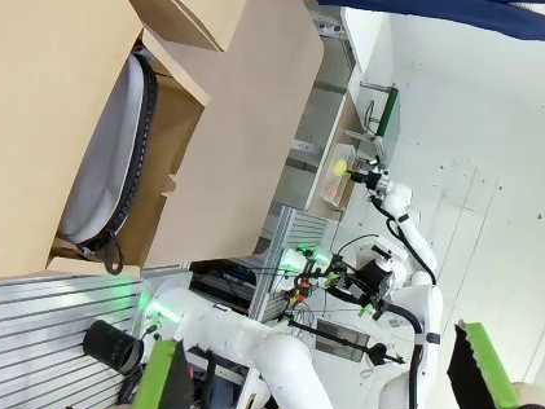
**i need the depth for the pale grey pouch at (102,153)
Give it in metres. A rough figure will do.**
approximately 0.45 m

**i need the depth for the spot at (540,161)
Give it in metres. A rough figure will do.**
approximately 3.42 m

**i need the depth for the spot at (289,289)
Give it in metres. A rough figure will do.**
approximately 2.32 m

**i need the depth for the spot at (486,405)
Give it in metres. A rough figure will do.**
approximately 0.10 m

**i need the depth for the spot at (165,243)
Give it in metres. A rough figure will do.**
approximately 0.77 m

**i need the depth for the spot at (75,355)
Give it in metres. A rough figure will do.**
approximately 0.86 m

